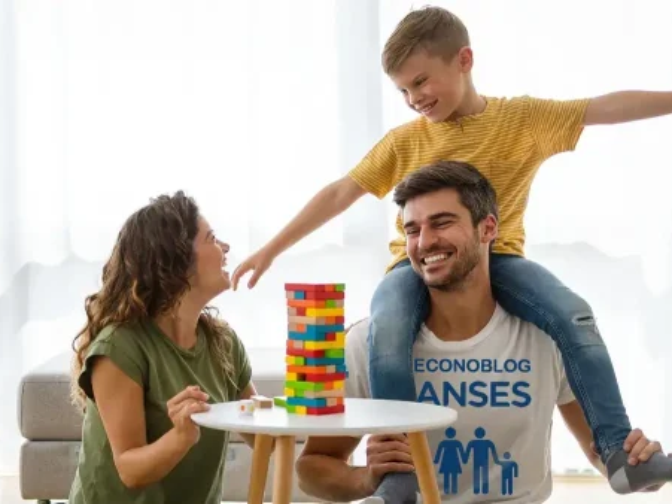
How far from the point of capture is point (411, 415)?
2040 millimetres

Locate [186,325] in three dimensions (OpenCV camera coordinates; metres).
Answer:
(-0.28, 0.14, 2.47)

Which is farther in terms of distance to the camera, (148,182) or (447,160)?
(148,182)

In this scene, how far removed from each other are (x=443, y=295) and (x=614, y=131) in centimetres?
229

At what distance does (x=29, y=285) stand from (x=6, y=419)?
0.52 m

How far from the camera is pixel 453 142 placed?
8.97ft

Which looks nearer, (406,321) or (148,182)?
(406,321)

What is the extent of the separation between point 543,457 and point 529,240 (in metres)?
2.17

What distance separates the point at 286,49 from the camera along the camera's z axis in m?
4.77

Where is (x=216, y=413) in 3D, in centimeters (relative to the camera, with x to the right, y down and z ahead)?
(-19, 26, 208)

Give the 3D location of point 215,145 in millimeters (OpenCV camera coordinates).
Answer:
(-451, -398, 4819)

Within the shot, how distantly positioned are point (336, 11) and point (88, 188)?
1.14m

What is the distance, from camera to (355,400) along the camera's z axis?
7.49 ft

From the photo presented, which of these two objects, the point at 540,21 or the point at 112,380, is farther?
the point at 540,21

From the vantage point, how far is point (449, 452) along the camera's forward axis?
8.19 ft

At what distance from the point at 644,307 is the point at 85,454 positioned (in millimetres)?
2704

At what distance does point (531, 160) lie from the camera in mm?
2736

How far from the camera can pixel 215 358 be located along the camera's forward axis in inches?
99.6

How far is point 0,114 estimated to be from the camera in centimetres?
490

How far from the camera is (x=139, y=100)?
16.0 ft

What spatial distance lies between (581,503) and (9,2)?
278 cm
